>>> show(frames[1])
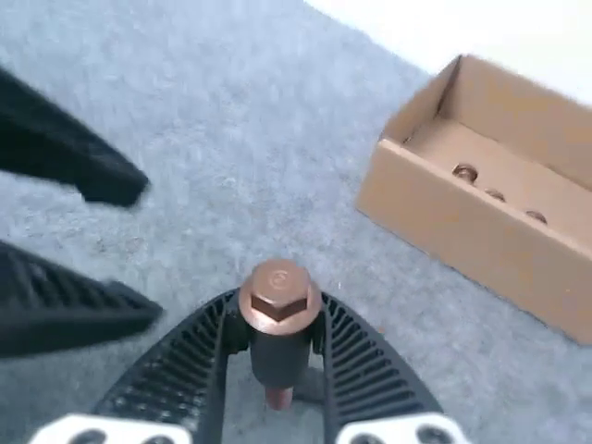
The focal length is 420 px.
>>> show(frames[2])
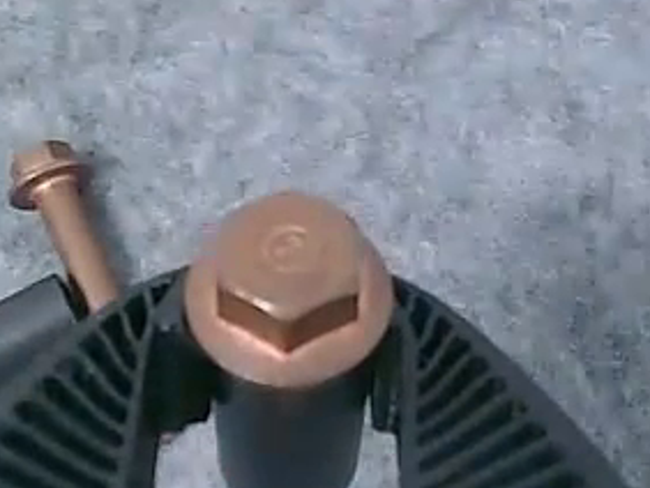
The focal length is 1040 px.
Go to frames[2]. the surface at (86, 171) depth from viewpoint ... 25 cm
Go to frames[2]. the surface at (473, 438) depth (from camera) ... 10 cm
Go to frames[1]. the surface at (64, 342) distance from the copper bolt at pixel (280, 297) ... 5 cm
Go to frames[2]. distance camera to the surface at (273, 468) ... 13 cm
